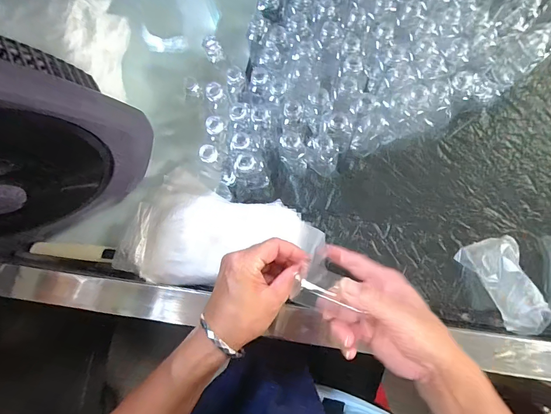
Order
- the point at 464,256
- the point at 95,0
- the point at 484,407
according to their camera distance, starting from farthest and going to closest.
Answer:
1. the point at 95,0
2. the point at 464,256
3. the point at 484,407

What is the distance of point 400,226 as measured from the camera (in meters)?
0.415

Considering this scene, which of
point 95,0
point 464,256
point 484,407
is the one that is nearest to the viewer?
point 484,407

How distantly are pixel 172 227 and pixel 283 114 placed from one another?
0.185m

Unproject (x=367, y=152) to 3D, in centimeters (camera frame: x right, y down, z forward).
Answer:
(11.8, -6.9, 42.8)

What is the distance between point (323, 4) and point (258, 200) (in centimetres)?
24.6

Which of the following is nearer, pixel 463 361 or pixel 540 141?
pixel 463 361

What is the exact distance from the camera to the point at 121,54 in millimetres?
462

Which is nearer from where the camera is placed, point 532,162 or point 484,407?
point 484,407

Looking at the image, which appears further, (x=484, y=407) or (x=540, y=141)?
(x=540, y=141)

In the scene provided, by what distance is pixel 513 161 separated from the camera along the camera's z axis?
41.3 cm

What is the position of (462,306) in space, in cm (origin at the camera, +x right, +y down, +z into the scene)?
(22.1, 11.6, 38.7)

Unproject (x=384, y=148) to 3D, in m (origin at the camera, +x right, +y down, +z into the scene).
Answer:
(0.140, -0.075, 0.429)

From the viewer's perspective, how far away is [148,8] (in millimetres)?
555

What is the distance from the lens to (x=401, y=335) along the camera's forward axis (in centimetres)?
26.8

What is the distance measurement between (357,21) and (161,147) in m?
0.292

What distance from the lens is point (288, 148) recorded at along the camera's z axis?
0.425m

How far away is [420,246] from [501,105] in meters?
0.214

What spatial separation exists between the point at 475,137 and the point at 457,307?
0.705ft

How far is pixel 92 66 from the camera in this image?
0.412m

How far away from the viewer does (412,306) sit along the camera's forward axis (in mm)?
277

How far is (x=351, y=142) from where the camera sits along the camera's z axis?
16.69 inches

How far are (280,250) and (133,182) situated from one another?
0.732ft
